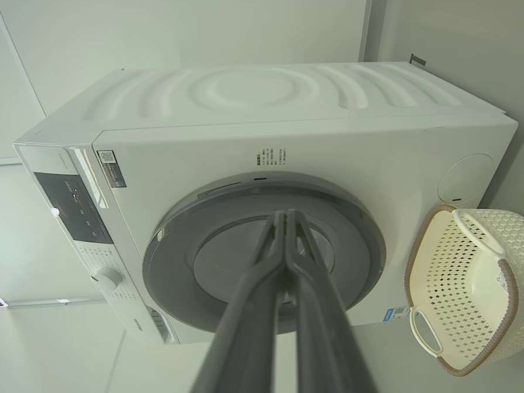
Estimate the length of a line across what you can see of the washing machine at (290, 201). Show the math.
Physical size ≈ 76.1 cm
Edge pixels: (51, 209), (481, 196)
Apparent size = √((481 - 51)² + (209 - 196)²) = 430 px
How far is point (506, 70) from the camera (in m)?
0.522
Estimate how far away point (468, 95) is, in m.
0.544
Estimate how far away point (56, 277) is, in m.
1.291
